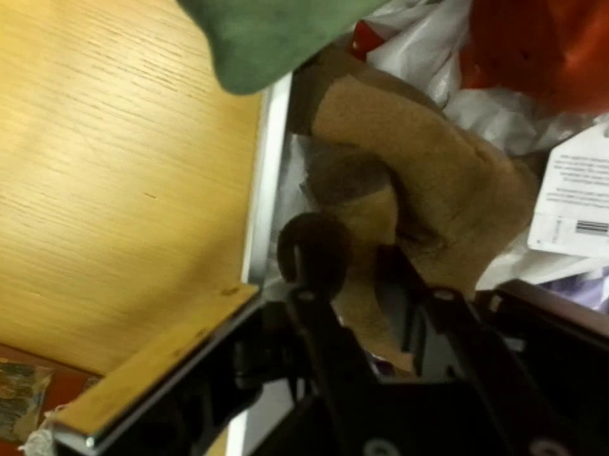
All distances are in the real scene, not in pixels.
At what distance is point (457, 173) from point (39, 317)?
27.8 cm

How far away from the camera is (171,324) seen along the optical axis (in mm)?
315

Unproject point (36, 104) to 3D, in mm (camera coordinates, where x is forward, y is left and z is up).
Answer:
(279, 166, 77)

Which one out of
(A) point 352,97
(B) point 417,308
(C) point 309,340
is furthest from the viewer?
(A) point 352,97

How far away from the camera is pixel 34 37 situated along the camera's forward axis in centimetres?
27.3

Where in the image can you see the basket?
(266, 177)

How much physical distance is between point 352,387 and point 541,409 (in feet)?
0.100

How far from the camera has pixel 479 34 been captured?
0.168m

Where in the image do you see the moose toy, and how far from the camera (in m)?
(457, 184), 0.163 m

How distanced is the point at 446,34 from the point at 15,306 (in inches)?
11.74

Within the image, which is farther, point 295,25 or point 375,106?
point 375,106

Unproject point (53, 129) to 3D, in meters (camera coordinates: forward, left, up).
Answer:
(0.283, 0.158, 0.062)

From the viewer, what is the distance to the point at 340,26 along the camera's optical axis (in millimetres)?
128

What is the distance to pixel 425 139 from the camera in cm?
15.8

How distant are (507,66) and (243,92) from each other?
0.314 ft

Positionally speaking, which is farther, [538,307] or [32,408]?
[32,408]

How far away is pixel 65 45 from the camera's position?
277 mm

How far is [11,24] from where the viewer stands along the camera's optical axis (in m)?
0.270

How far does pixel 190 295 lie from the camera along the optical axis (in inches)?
12.34
